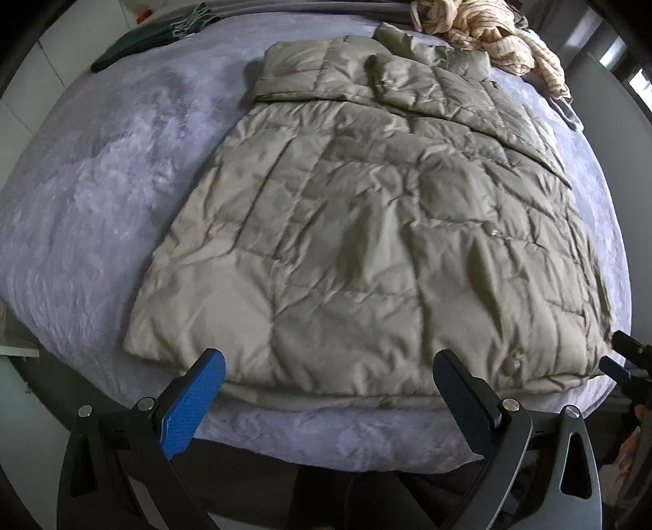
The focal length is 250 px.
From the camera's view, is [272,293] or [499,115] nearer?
[272,293]

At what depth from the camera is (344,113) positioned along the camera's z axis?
0.763 feet

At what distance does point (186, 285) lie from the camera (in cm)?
15.8

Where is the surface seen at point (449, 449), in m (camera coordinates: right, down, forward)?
(0.105, 0.148, 0.159)

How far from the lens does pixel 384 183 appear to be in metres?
0.200

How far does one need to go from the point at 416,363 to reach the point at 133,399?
0.735 ft

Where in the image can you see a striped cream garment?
(489, 29)

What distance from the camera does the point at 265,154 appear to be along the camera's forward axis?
217 millimetres

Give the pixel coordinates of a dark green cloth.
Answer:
(142, 41)

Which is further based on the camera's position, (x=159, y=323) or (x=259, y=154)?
(x=259, y=154)

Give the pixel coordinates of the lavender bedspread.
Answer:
(102, 183)

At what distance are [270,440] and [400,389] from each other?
10.1 cm

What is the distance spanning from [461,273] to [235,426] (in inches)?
8.00

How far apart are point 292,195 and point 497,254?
183 millimetres

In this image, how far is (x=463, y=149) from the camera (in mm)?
239

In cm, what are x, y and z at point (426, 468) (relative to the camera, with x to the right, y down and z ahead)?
(8.9, 17.1, 16.4)

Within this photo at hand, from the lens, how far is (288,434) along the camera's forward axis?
0.155m

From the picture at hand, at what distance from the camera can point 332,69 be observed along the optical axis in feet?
0.838

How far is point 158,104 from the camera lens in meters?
0.251

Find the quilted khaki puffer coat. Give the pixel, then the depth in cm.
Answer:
(366, 228), 18.3 cm

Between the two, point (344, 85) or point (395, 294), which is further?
point (344, 85)
